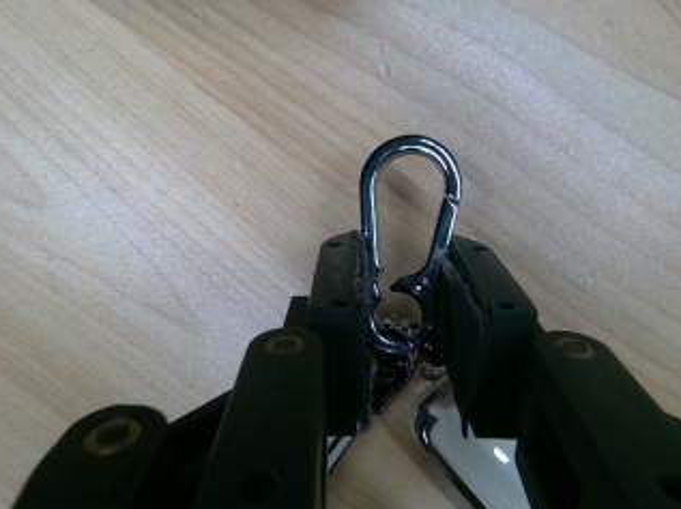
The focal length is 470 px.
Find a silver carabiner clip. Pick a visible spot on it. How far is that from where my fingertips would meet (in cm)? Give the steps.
Where the fingertips would meet: at (401, 284), depth ≈ 11.2 cm
Silver carabiner clip: at (417, 284), depth ≈ 9.6 cm
Ahead = object depth - fingertip depth = 9.6 - 11.2 = -1.6 cm
Right of the fingertips ≈ 0.2 cm
Down from the fingertips ≈ -0.1 cm
Distance = √(ahead² + right² + down²) = √((-1.6)² + 0.2² + (-0.1)²) = 1.6 cm
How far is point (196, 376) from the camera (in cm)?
12.2
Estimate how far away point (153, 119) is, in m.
0.116
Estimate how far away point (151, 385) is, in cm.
12.2
